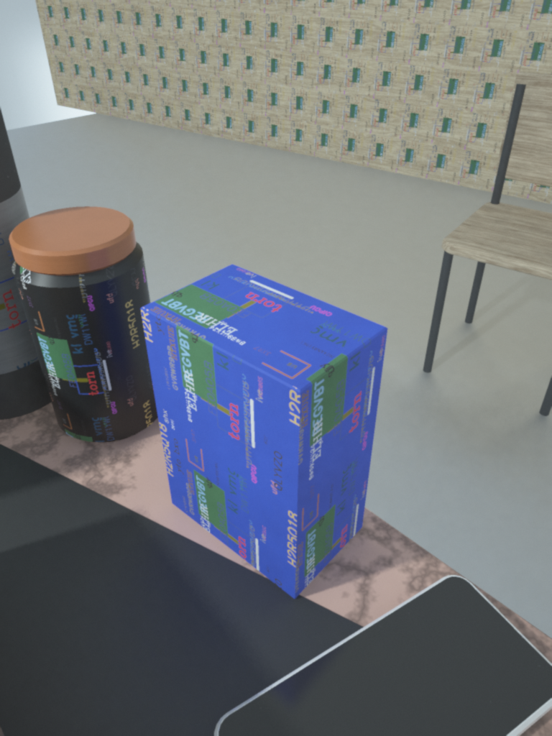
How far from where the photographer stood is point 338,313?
0.28 meters

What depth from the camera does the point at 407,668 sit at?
0.27 meters

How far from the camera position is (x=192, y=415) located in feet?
0.97

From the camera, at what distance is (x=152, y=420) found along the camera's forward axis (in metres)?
0.42

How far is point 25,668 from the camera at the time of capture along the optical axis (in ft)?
0.93

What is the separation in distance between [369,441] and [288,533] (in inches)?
2.50

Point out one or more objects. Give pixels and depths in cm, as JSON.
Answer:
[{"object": "jar", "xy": [88, 318], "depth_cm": 34.6}]

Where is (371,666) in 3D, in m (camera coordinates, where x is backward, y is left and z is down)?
(-0.275, -0.045, 0.141)

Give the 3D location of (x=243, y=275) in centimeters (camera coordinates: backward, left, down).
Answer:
(-30.8, 1.7, -4.9)

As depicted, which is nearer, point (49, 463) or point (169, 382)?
point (169, 382)

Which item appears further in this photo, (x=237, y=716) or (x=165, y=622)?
(x=165, y=622)

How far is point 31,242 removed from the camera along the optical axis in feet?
1.10

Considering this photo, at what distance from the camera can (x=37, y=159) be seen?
3886 millimetres

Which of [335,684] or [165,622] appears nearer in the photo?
[335,684]

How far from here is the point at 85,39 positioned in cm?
460.2

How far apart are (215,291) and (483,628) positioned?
8.45 inches

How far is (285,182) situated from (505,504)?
8.280 feet

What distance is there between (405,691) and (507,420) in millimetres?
1613
